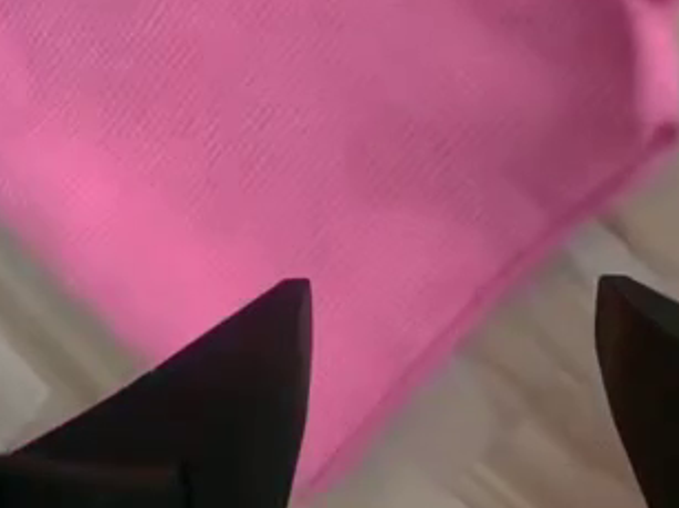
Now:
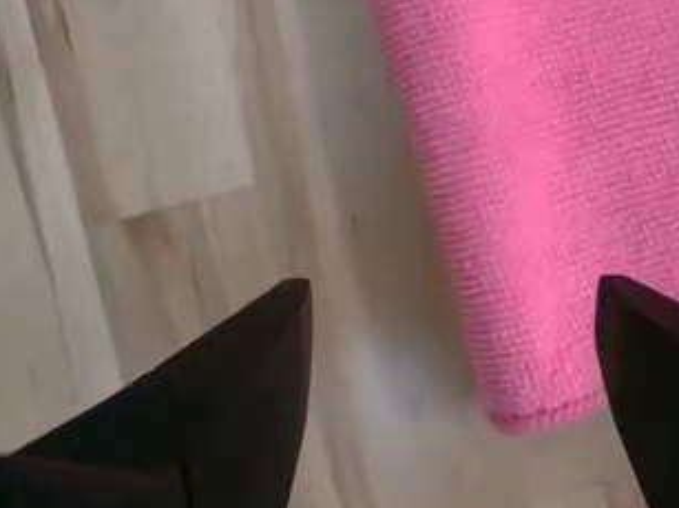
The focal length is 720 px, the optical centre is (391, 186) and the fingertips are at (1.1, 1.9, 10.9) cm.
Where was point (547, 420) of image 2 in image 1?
[332, 469]
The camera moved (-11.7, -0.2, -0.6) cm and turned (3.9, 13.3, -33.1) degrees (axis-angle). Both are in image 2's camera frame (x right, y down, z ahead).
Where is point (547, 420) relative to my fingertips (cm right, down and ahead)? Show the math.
In image 1: (332, 469)
Lens distortion: small
Corrected for the turn = (332, 469) rotated by (-3.9, -13.3, 33.1) degrees = (-17, 411)
Disparity in x = -17 − 547 = -564 px
Pixels from centre = -17 − 391 = -408 px
Depth = (focal length × move right − pixels from centre × move ahead) / disparity = (720 × (-11.7) − (-408) × (-0.6)) / (-564) = (-8424 − 244.8) / (-564) = -8668.8 / (-564) = 15.4 cm
Right of the camera = (x − centre x) × depth / focal length = (547 − 391) × 15.4 / 720 = 3.3 cm
Down from the camera = (y − centre y) × depth / focal length = (420 − 186) × 15.4 / 720 = 5.0 cm
Offset = (right, down, depth) − fingertips = (3.3, 5.0, 15.4) − (1.1, 1.9, 10.9) = (2.2, 3.1, 4.5) cm
Would closing now pinch that exact spot? no
